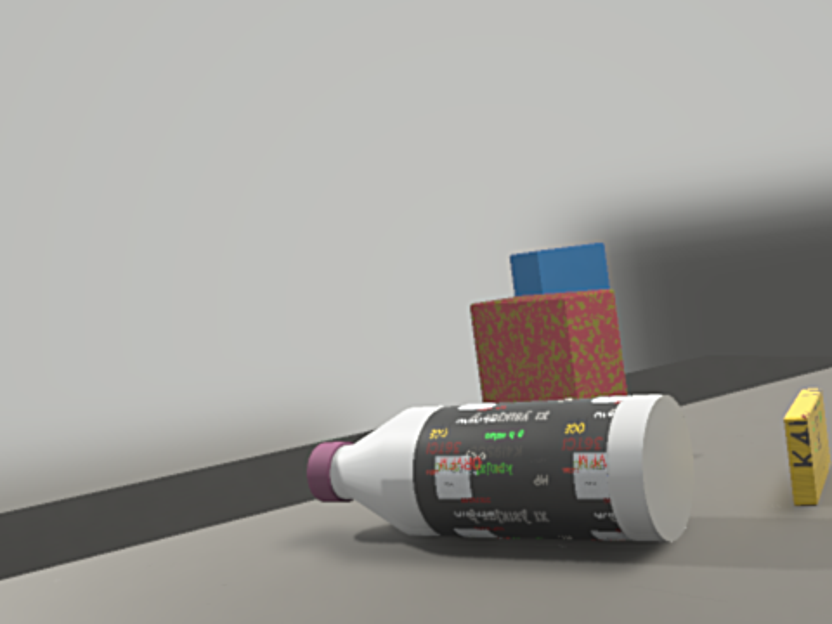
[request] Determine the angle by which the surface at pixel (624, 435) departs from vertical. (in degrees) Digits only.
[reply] 38
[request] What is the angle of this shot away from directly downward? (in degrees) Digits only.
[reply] 88
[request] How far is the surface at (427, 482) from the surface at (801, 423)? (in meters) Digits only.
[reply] 0.165
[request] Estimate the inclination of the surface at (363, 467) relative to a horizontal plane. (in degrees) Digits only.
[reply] 72
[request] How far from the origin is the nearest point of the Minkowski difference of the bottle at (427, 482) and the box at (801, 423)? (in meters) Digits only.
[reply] 0.041
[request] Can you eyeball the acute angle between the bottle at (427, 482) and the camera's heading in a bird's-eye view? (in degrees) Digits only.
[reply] 56
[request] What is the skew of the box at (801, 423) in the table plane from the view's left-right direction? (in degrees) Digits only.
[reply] 62
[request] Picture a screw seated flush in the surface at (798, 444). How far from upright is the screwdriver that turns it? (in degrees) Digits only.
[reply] 90
